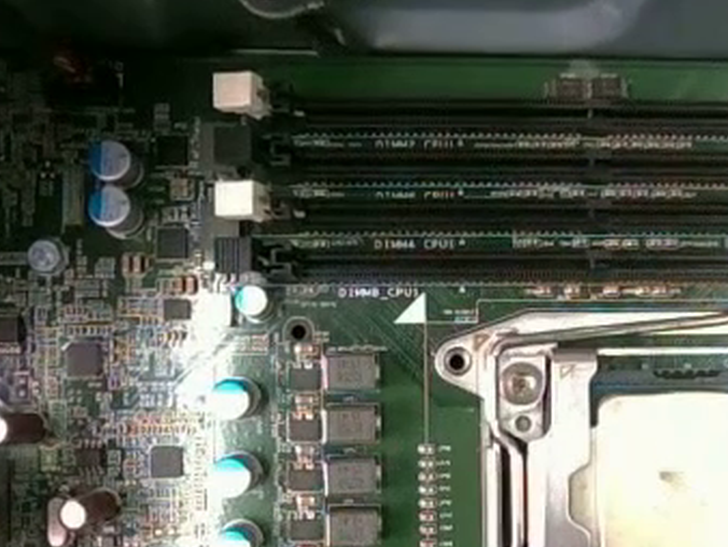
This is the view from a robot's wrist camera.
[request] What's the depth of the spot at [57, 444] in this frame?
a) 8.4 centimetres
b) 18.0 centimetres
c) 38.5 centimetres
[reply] b
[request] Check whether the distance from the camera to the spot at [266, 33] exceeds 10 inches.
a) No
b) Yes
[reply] a
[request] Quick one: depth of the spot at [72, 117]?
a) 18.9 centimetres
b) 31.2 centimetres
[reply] a
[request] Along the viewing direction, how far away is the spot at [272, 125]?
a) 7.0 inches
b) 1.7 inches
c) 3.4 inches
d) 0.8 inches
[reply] a
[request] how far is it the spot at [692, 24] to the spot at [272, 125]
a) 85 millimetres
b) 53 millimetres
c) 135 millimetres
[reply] a
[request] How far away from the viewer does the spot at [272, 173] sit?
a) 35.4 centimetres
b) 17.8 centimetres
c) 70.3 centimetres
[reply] b
